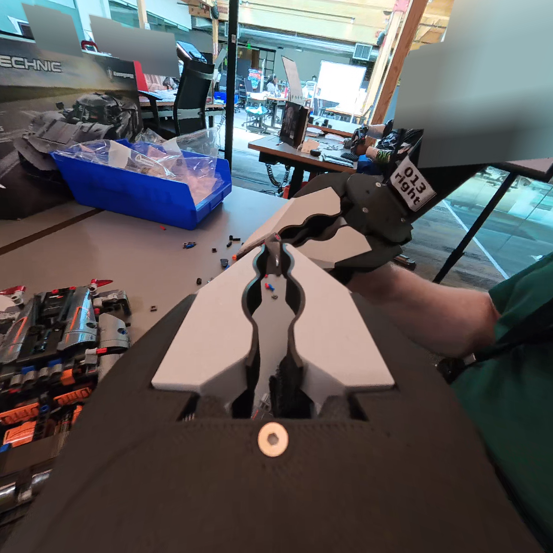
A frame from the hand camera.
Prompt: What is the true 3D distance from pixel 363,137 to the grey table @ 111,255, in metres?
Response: about 1.981 metres

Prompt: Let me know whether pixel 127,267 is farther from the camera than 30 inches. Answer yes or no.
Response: no

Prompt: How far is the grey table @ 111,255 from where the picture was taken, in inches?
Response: about 16.0 inches

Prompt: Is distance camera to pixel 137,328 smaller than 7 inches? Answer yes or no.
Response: no

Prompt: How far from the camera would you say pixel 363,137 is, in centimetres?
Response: about 181.9 centimetres

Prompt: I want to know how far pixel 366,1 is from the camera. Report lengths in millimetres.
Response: about 4719 millimetres

